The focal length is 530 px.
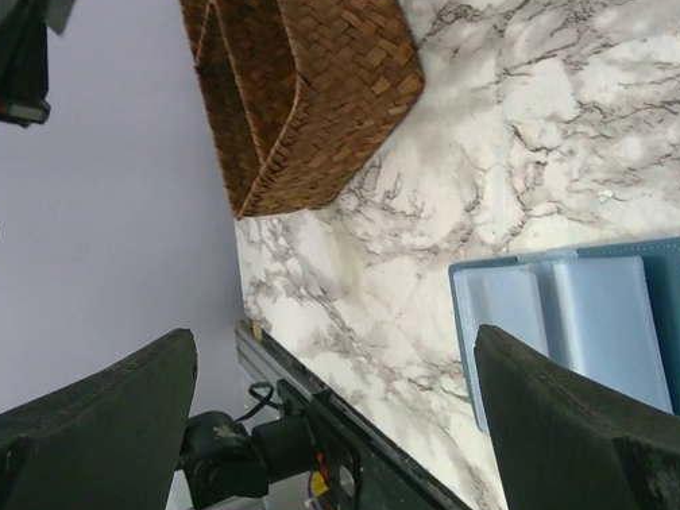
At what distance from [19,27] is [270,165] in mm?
157

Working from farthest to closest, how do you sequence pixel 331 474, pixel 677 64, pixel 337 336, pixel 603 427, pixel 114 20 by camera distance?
pixel 114 20
pixel 331 474
pixel 337 336
pixel 677 64
pixel 603 427

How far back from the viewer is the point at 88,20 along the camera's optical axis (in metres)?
0.666

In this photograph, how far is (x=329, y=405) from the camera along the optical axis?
0.540 m

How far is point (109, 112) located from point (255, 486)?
49.7 cm

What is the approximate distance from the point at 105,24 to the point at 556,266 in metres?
0.655

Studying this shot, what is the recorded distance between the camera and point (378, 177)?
384 millimetres

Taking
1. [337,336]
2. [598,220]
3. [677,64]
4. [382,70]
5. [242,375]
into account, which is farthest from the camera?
[242,375]

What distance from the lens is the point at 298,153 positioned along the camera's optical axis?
13.59 inches

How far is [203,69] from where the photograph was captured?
47.4 cm

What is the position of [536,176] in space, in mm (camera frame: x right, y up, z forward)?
(95, 38, 253)

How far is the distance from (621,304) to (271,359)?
545 millimetres

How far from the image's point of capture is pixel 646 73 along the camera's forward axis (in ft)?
0.648

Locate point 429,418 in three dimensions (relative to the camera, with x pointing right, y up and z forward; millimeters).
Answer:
(64, -117, 374)

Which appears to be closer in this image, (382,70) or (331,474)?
(382,70)

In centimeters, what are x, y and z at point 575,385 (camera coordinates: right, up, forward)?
(4.3, -2.4, 9.4)

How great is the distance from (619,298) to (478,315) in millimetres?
91

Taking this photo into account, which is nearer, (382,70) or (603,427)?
(603,427)

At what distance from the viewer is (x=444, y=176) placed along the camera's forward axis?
1.037 ft

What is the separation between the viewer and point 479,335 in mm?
135

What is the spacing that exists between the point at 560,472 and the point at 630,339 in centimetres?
14.3

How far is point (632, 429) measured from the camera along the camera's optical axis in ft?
0.235
